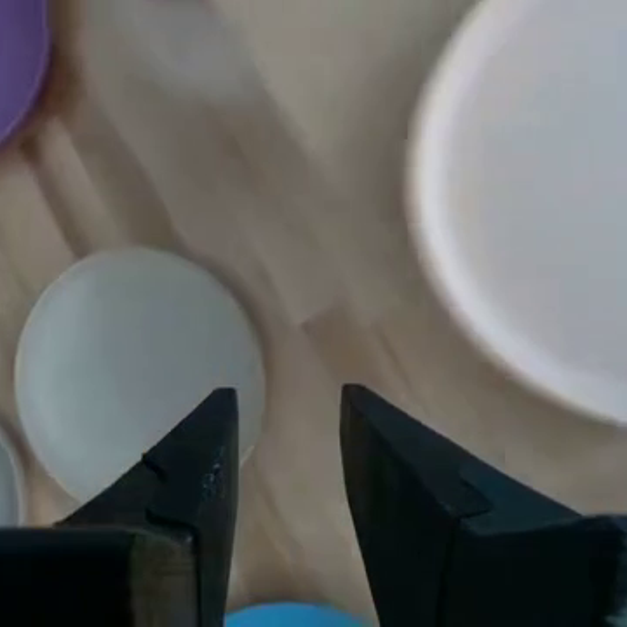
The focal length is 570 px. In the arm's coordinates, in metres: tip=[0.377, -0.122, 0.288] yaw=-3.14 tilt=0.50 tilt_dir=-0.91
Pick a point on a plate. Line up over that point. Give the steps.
Plate: pixel (612, 192)
Going straight down, the gripper lands at: (390, 356)
Gap right in the picture ≈ 0.095 m
Gap up in the picture ≈ 0.072 m
Picture right, in the arm's axes = (cos(yaw), sin(yaw)) = (cos(-3.14), sin(-3.14)) = (-1.000, -0.002)
Picture up, in the arm's axes = (-sin(yaw), cos(yaw)) = (0.002, -1.000)
Move = gap right · picture right + gap up · picture up = 0.095 · (-1.000, -0.002) + 0.072 · (0.002, -1.000) = (-0.095, -0.072) m
Goal = tip + move = (0.377, -0.122) + (-0.095, -0.072) = (0.282, -0.194) m
Length of the move = √((-0.095)² + (-0.072)²) = 0.119 m
Lined up already (within 0.02 m)? 0.119 ≥ 0.02, so no
